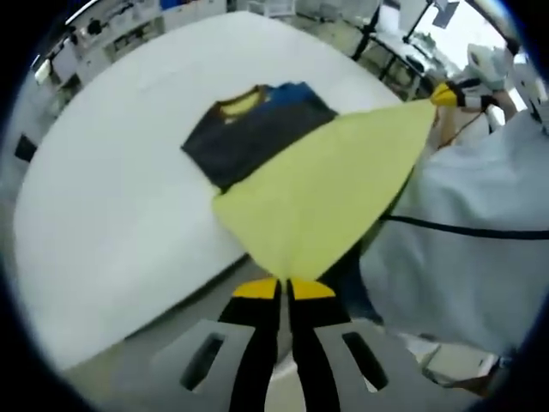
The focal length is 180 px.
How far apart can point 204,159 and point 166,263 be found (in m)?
0.206

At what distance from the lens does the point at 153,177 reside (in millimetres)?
301

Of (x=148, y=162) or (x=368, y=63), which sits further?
(x=368, y=63)

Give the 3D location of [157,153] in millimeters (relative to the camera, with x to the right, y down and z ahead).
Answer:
(-269, -105, 318)

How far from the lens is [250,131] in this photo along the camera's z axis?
352 mm

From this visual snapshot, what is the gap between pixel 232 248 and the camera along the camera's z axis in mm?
288

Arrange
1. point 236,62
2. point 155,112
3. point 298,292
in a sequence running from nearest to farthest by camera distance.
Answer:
1. point 298,292
2. point 155,112
3. point 236,62

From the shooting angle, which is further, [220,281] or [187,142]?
[187,142]

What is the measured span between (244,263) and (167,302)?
0.549 feet

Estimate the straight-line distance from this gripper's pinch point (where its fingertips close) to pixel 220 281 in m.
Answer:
0.195

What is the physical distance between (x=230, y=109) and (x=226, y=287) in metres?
0.367

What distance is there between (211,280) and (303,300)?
240 millimetres

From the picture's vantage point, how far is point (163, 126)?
339 mm

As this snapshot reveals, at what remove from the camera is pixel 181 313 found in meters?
0.240

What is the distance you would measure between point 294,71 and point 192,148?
0.381 m

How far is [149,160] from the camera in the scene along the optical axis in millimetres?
310

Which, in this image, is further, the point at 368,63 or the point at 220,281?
the point at 368,63

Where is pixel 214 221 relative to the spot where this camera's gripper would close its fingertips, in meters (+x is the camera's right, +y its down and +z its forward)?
(-0.112, -0.017, 0.172)

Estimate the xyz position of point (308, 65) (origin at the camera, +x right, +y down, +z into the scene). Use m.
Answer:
(0.086, -0.445, 0.472)

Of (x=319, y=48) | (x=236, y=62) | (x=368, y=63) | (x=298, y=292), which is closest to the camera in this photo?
(x=298, y=292)

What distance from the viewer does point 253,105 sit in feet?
1.243

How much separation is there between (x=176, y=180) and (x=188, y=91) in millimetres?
272

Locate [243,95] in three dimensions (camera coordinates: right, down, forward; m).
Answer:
(-0.095, -0.259, 0.386)

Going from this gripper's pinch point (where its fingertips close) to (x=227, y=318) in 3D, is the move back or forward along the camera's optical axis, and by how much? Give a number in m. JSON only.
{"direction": "back", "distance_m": 0.059}

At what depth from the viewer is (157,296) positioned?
238 millimetres

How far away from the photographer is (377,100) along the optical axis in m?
0.466

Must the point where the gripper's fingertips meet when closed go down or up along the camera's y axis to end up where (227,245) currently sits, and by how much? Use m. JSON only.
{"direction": "down", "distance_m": 0.023}
